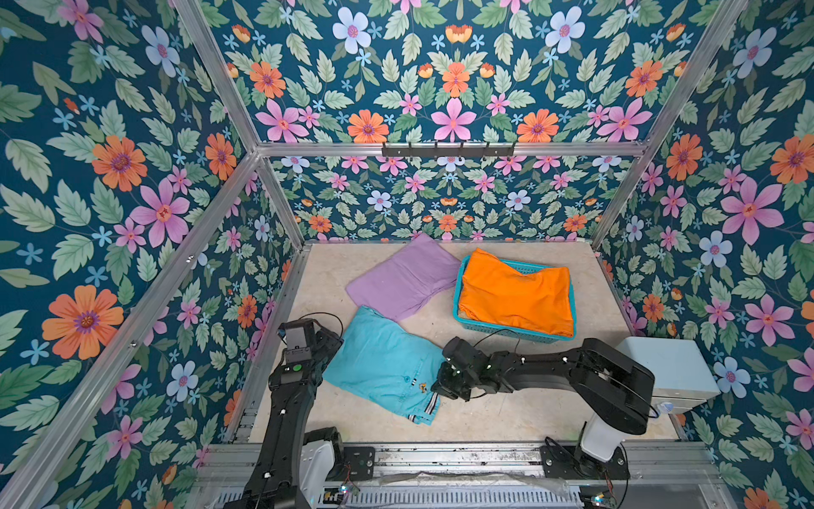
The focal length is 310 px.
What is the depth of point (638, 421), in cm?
44.7
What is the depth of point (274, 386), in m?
0.551
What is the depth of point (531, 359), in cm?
60.7
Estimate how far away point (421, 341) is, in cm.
93.4
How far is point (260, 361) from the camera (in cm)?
96.9
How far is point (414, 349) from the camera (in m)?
0.916
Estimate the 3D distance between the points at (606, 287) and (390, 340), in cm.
77.8
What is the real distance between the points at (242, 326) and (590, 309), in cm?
110.3
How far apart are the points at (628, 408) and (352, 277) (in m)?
0.899
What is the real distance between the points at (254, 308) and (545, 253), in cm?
105.5
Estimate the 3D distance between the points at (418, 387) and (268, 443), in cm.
44.7
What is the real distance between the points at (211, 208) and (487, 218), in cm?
86.7
